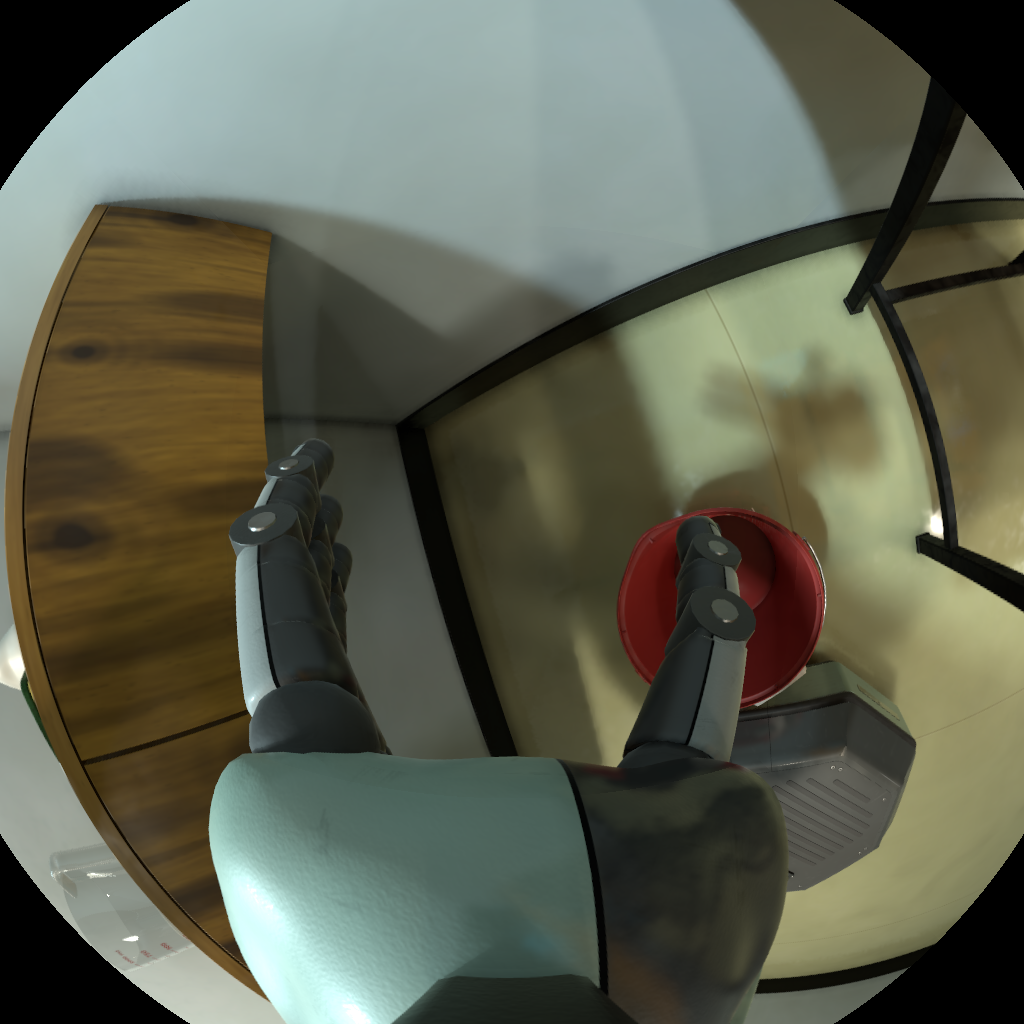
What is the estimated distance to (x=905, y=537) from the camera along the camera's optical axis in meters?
0.38

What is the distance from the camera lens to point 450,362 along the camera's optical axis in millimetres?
684

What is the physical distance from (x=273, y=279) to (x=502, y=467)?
640 millimetres

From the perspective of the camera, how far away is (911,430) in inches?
14.08

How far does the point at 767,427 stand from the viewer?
533 mm

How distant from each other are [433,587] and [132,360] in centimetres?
81.8

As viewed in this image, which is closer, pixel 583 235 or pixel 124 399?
pixel 124 399

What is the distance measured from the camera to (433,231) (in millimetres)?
333

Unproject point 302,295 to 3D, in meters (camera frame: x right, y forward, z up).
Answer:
(-0.270, 0.358, 0.279)

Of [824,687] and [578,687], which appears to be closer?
[824,687]

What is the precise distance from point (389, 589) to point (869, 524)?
1003 millimetres

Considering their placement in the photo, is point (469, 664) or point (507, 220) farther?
point (469, 664)

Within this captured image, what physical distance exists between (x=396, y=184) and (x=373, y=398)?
526 millimetres

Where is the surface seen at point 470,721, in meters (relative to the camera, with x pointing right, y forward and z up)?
(-0.111, 0.858, -0.558)

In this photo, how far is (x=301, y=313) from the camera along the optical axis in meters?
0.39

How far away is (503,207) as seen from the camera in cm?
32.0

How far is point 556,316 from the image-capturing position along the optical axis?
1.984 feet

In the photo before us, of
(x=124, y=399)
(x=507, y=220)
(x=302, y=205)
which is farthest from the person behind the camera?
(x=507, y=220)

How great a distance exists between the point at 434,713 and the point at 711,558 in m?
0.86

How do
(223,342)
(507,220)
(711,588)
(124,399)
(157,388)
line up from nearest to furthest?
1. (711,588)
2. (124,399)
3. (157,388)
4. (223,342)
5. (507,220)

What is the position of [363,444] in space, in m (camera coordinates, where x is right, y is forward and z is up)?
(-0.361, 0.827, 0.164)

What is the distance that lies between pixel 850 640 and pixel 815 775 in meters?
0.29

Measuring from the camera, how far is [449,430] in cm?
94.9
